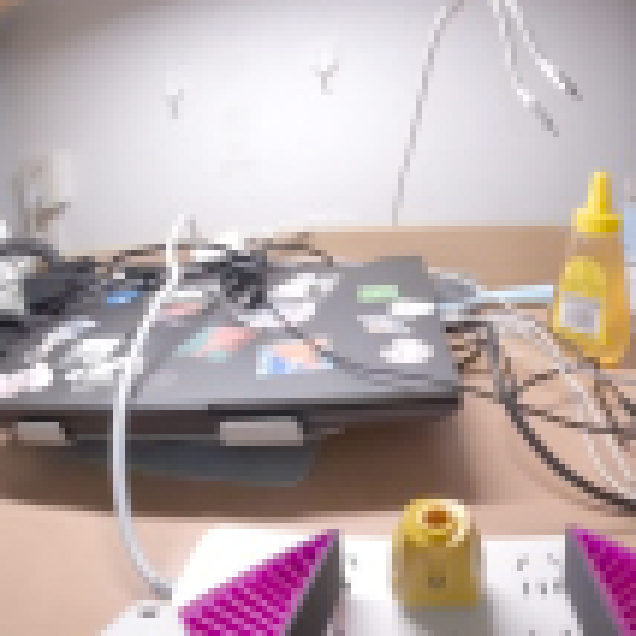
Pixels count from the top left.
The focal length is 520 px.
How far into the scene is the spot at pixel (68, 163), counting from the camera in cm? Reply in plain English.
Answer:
From the viewpoint of this photo, the spot at pixel (68, 163) is 71.1 centimeters away.
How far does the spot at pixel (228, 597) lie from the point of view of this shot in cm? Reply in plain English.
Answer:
Looking through the camera, the spot at pixel (228, 597) is about 11.4 centimeters away.
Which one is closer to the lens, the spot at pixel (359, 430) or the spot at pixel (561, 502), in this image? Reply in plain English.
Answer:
In the comparison between the spot at pixel (359, 430) and the spot at pixel (561, 502), the closer to the camera is the spot at pixel (561, 502).
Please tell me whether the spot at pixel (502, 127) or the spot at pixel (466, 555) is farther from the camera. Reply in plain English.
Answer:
Out of the spot at pixel (502, 127) and the spot at pixel (466, 555), the one further from the camera is the spot at pixel (502, 127).
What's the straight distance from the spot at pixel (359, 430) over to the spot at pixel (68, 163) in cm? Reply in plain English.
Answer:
The spot at pixel (359, 430) and the spot at pixel (68, 163) are 64.5 centimeters apart.
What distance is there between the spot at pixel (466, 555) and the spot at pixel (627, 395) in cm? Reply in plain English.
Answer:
The spot at pixel (466, 555) and the spot at pixel (627, 395) are 24.7 centimeters apart.
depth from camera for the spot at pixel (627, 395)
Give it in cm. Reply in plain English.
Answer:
From the lens, the spot at pixel (627, 395) is about 32.4 centimeters away.
